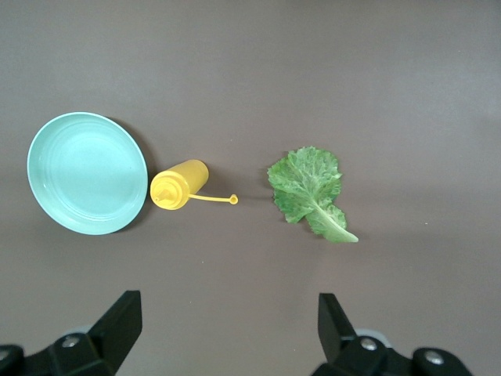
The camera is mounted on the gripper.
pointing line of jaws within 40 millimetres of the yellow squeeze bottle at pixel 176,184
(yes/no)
no
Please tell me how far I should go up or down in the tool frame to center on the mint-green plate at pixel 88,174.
For the arm to point straight at the mint-green plate at pixel 88,174, its up/down shift in gripper coordinates is 4.5 centimetres up.
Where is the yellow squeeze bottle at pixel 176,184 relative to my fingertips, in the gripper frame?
Move 7.5 centimetres to the left, 4.3 centimetres up and 19.4 centimetres forward.
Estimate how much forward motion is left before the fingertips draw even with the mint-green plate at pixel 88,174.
34.9 centimetres ahead.
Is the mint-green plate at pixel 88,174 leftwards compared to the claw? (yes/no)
yes
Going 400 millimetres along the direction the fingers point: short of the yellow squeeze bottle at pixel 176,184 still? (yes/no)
no
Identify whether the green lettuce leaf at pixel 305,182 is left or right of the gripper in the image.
I'd say right.
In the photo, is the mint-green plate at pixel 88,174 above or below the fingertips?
In the photo, the mint-green plate at pixel 88,174 is above the fingertips.
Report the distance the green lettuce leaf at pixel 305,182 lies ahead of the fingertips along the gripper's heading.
31.4 centimetres more.
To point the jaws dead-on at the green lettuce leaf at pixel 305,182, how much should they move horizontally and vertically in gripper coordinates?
The in-plane displacement from the gripper axis to the green lettuce leaf at pixel 305,182 amounts to 9.7 centimetres to the right and 3.5 centimetres up.
